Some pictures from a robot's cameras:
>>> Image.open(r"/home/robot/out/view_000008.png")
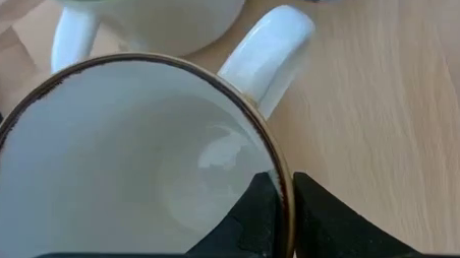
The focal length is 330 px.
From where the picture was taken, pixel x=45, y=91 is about 0.106 m away.
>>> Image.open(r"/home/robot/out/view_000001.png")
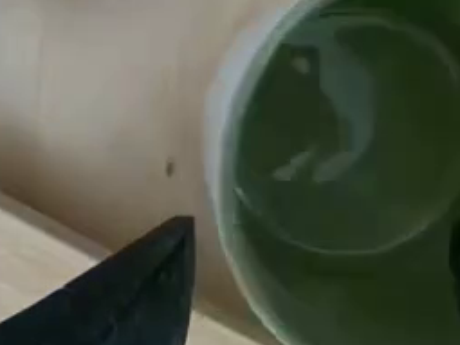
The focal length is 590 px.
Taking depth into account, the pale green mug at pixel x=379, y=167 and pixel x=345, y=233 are 0.027 m apart.
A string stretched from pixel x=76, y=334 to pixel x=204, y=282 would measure 0.157 m.
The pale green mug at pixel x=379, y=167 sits 0.205 m from the camera.
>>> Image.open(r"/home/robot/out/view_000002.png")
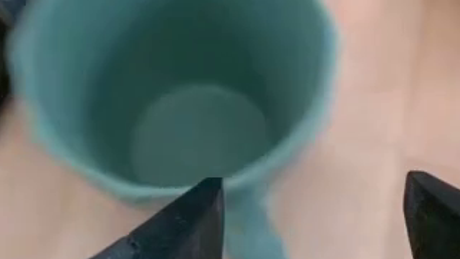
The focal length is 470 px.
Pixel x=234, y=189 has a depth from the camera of 0.117 m.
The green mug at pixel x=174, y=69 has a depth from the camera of 0.205 m.
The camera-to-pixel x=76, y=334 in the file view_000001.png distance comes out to 0.065 m.
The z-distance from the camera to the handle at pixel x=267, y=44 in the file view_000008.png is 0.112 m.
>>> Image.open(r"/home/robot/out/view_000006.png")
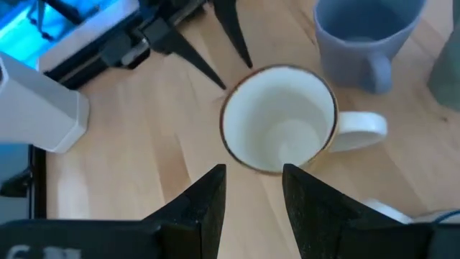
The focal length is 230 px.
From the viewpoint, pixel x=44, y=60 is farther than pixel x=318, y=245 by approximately 0.514 m.
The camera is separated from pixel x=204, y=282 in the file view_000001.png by 0.219 m.
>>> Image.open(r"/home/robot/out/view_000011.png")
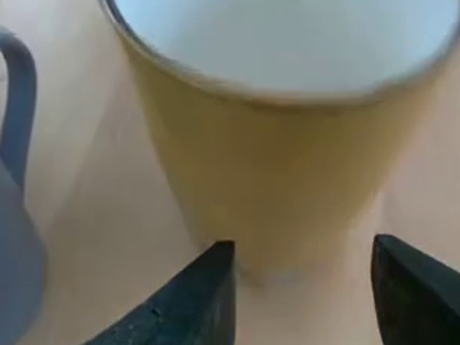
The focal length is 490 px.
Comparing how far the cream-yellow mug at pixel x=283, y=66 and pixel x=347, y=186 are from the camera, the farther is pixel x=347, y=186.
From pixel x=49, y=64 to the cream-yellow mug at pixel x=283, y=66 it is 0.204 m.
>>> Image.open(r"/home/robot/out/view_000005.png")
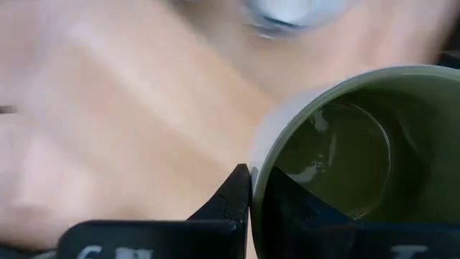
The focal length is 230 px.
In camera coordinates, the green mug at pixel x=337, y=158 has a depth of 0.142 m.
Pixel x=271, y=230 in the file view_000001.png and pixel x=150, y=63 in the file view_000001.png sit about 0.072 m from each other.
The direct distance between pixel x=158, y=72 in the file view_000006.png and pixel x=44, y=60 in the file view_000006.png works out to 0.383 m.
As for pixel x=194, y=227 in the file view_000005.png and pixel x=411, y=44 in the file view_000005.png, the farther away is pixel x=411, y=44 in the file view_000005.png.
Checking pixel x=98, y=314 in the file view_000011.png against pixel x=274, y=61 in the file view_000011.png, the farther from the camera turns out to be pixel x=98, y=314 in the file view_000011.png.
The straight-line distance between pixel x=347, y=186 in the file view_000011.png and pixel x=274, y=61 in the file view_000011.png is 0.042 m.
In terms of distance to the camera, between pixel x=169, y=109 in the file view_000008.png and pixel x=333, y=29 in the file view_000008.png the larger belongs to pixel x=333, y=29 in the file view_000008.png.
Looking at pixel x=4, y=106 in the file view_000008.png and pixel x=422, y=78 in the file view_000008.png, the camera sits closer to pixel x=422, y=78 in the file view_000008.png.
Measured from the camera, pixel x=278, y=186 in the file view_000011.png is 0.121 m away.
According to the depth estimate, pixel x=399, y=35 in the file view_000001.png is 0.195 m from the camera.
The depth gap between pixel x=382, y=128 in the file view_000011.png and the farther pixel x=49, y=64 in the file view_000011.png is 0.160 m.
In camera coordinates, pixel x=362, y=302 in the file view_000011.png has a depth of 0.191 m.
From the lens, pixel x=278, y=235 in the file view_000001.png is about 0.203 m away.
